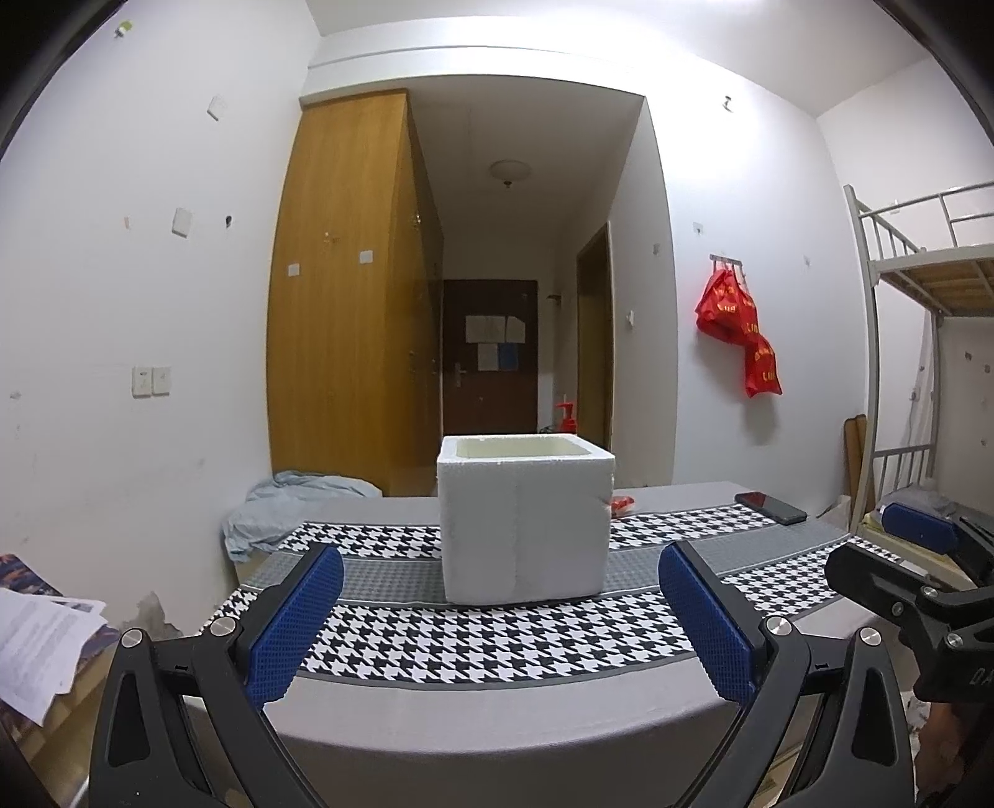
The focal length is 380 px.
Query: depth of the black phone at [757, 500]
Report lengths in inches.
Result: The black phone at [757, 500] has a depth from the camera of 24.9 in.
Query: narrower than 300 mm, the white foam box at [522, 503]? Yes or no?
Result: Yes.
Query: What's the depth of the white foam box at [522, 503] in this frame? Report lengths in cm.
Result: The distance from the camera to the white foam box at [522, 503] is 36.7 cm.
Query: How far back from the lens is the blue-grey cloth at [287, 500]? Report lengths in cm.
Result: The range from the camera to the blue-grey cloth at [287, 500] is 133.7 cm.
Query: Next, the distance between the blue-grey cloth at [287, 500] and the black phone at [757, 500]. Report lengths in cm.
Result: A straight line from the blue-grey cloth at [287, 500] to the black phone at [757, 500] would be 153.4 cm long.
